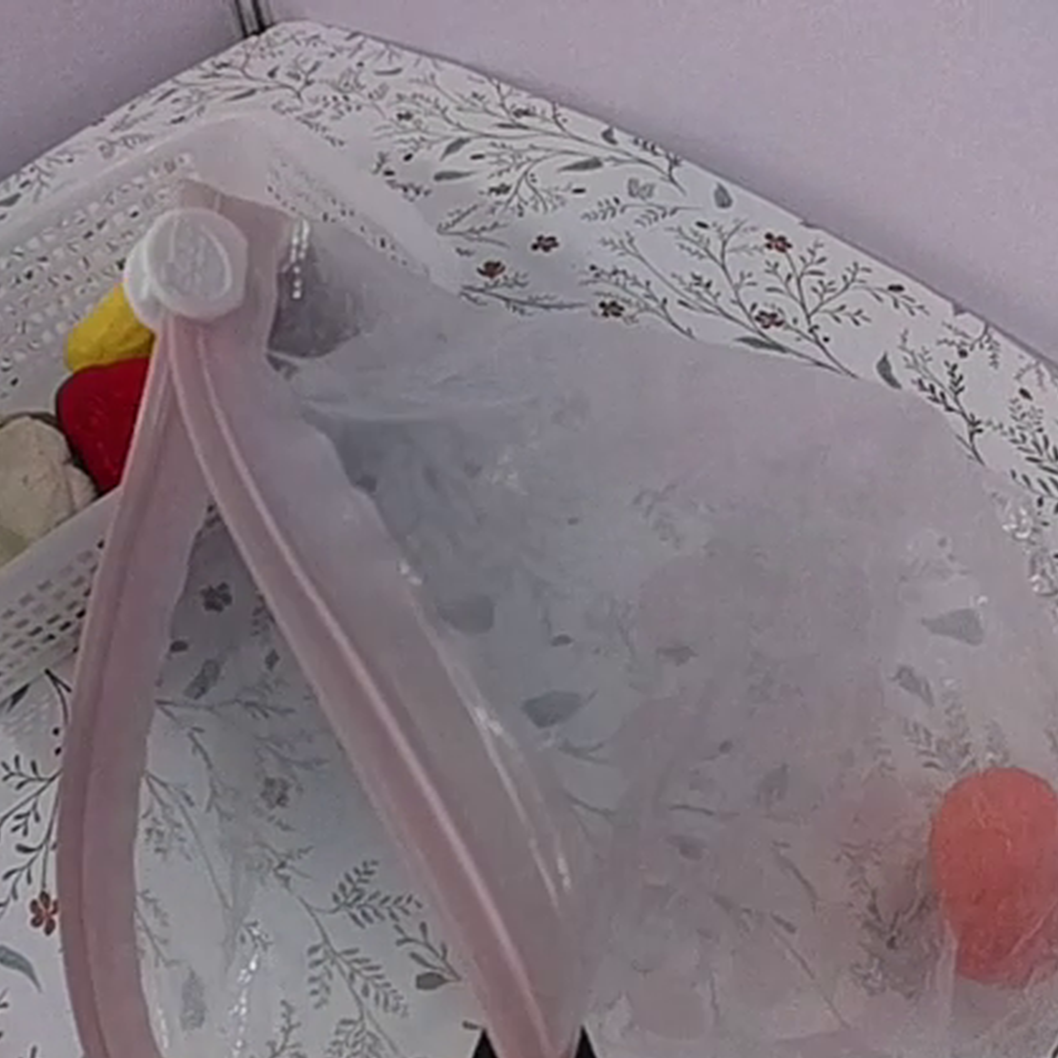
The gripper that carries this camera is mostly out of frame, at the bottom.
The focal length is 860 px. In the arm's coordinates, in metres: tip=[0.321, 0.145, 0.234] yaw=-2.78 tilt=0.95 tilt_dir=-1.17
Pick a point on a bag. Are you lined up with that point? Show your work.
Bag: pixel (672, 632)
Spot straight below the gripper: (566, 1042)
Gap right in the picture ≈ 0.053 m
Gap up in the picture ≈ 0.172 m
Picture right, in the arm's axes = (cos(yaw), sin(yaw)) = (cos(-2.78), sin(-2.78)) = (-0.935, -0.354)
Picture up, in the arm's axes = (-sin(yaw), cos(yaw)) = (0.354, -0.935)
Move = gap right × picture right + gap up × picture up = 0.053 × (-0.935, -0.354) + 0.172 × (0.354, -0.935) = (0.011, -0.180) m
Target = tip + move = (0.321, 0.145) + (0.011, -0.180) = (0.332, -0.035) m
Length of the move = √(0.011² + (-0.180)²) = 0.180 m
Lined up (within 0.02 m)? 0.180 ≥ 0.02, so no
